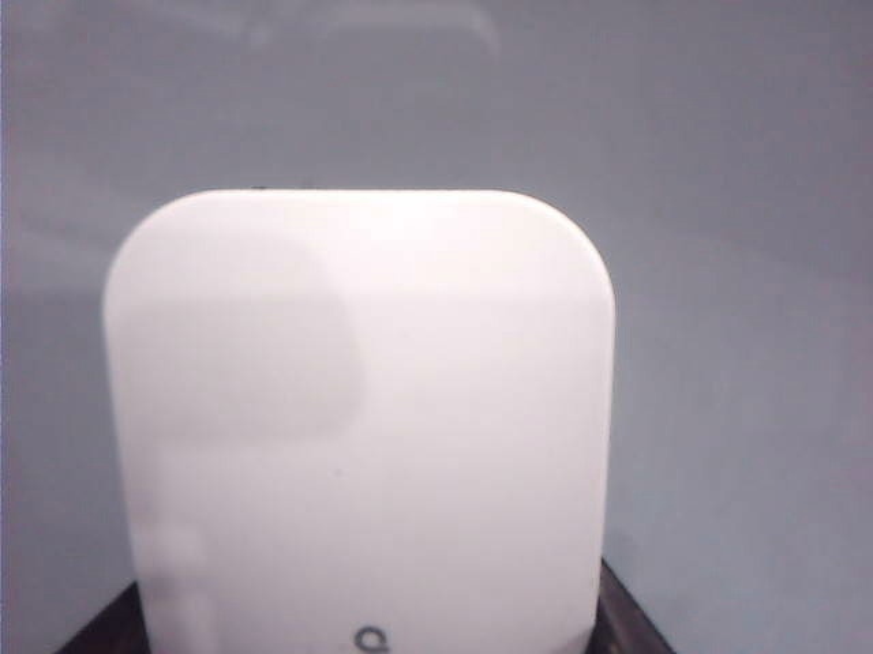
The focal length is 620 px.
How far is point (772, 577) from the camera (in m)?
0.230
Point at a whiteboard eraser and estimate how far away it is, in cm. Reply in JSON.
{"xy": [362, 424], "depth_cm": 7.6}
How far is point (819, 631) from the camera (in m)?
0.242
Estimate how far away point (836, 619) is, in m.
0.240
